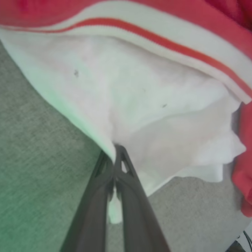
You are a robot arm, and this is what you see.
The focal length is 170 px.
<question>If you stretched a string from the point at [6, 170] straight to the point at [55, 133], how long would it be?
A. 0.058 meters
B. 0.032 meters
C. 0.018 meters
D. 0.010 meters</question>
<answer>B</answer>
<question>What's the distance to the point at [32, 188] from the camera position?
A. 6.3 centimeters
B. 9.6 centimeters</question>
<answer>B</answer>
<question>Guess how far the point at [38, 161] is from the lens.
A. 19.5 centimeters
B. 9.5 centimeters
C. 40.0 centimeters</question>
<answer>B</answer>
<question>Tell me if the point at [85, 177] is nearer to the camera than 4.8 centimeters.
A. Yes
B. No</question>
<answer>B</answer>
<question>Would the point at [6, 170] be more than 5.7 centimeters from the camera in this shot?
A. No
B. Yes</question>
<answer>B</answer>
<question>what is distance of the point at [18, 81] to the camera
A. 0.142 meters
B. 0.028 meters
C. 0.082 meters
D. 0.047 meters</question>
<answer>C</answer>
